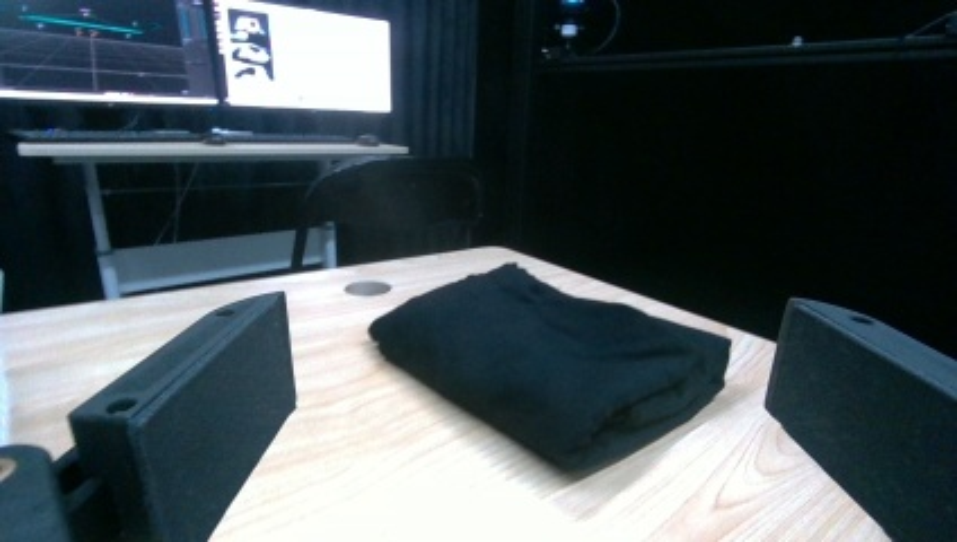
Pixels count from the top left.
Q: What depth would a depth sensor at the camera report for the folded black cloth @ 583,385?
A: approx. 27.2 cm
